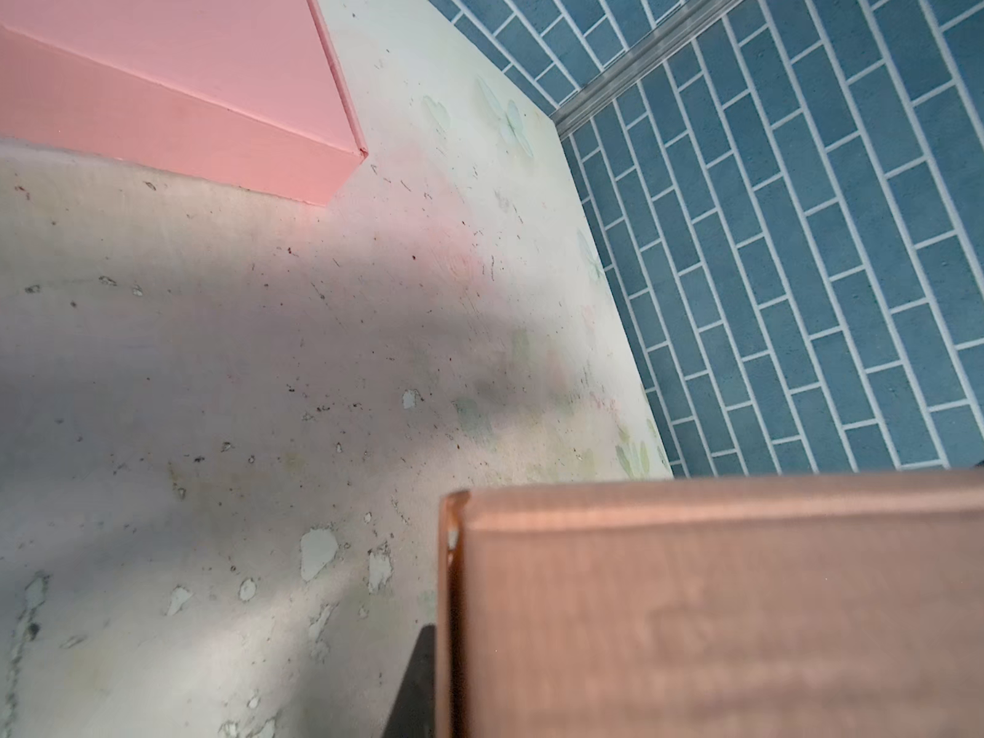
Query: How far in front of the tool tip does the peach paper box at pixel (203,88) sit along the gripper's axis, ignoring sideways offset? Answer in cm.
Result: 13.1cm.
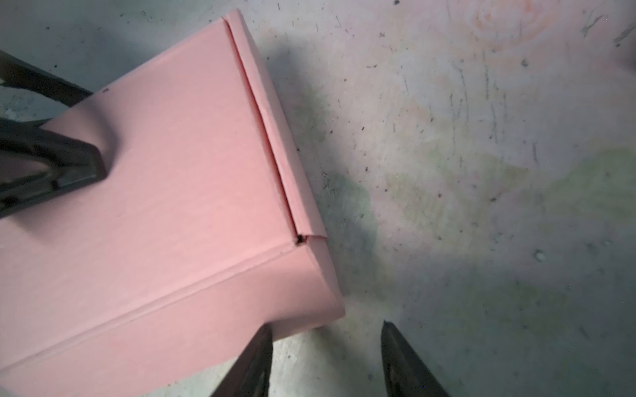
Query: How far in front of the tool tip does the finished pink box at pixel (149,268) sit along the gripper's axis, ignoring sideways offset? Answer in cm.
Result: 0.8cm.
